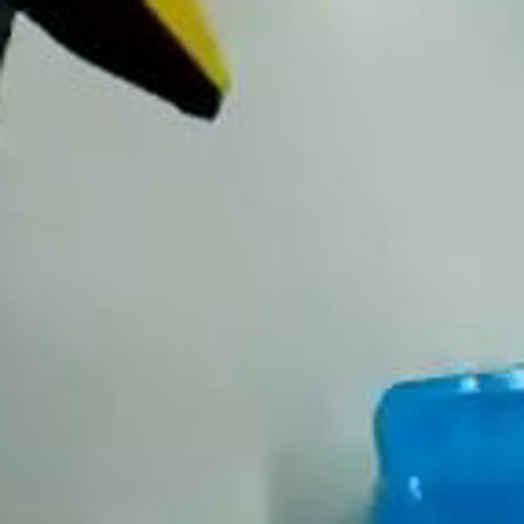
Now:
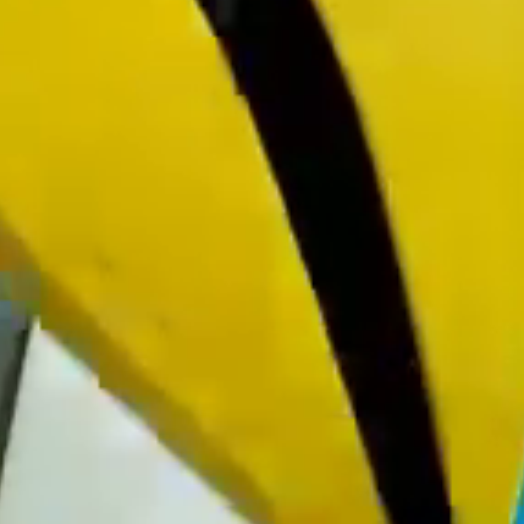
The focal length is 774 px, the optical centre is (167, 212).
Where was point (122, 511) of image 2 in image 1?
out of view
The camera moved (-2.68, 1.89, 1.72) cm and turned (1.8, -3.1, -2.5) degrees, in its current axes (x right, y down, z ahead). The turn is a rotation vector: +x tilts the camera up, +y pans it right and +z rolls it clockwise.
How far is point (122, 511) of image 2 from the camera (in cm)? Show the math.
Match in image 1: out of view, so can't triangulate
Estimated depth ≈ 19.6 cm
